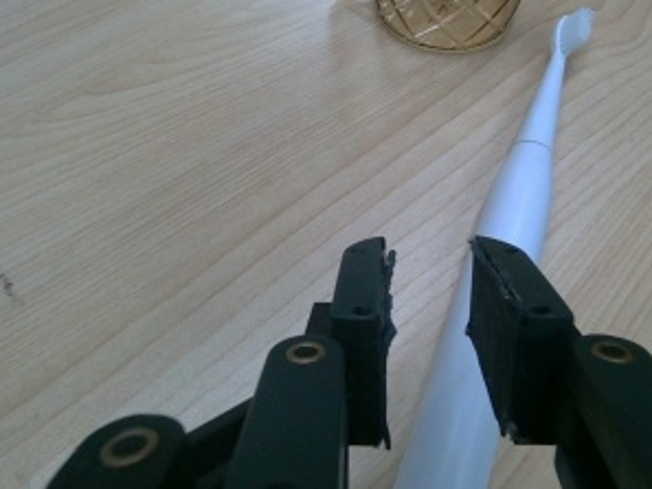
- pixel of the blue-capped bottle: no blue-capped bottle in view
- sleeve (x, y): no sleeve in view
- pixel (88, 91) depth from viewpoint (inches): 8.7
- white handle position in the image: (459, 402)
